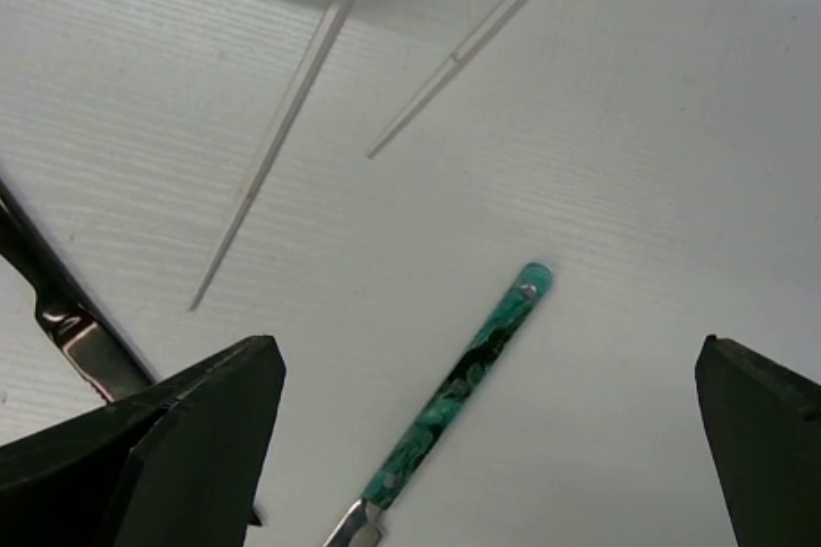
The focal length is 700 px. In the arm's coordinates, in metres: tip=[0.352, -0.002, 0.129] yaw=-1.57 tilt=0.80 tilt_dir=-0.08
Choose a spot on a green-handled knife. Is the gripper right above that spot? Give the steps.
Green-handled knife: pixel (455, 386)
Going straight down, the gripper lands at: (461, 287)
Gap right in the image ≈ -0.003 m
Gap up in the image ≈ -0.039 m
Image right, in the arm's axes = (cos(yaw), sin(yaw)) = (cos(-1.57), sin(-1.57)) = (0.001, -1.000)
Image up, in the arm's axes = (-sin(yaw), cos(yaw)) = (1.000, 0.001)
Move = gap right × image right + gap up × image up = -0.003 × (0.001, -1.000) + (-0.039) × (1.000, 0.001) = (-0.039, 0.003) m
New position = tip + move = (0.352, -0.002) + (-0.039, 0.003) = (0.313, 0.001) m
Distance to move = √((-0.039)² + 0.003²) = 0.039 m
Lined up (within 0.02 m)? 0.039 ≥ 0.02, so no
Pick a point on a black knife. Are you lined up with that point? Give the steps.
Black knife: pixel (11, 249)
Going straight down, the gripper lands at: (461, 287)
Gap right in the image ≈ -0.171 m
Gap up in the image ≈ 0.016 m
Image right, in the arm's axes = (cos(yaw), sin(yaw)) = (cos(-1.57), sin(-1.57)) = (0.001, -1.000)
Image up, in the arm's axes = (-sin(yaw), cos(yaw)) = (1.000, 0.001)
Move = gap right × image right + gap up × image up = -0.171 × (0.001, -1.000) + 0.016 × (1.000, 0.001) = (0.016, 0.171) m
New position = tip + move = (0.352, -0.002) + (0.016, 0.171) = (0.368, 0.169) m
Distance to move = √(0.016² + 0.171²) = 0.172 m
Lined up (within 0.02 m)? 0.172 ≥ 0.02, so no
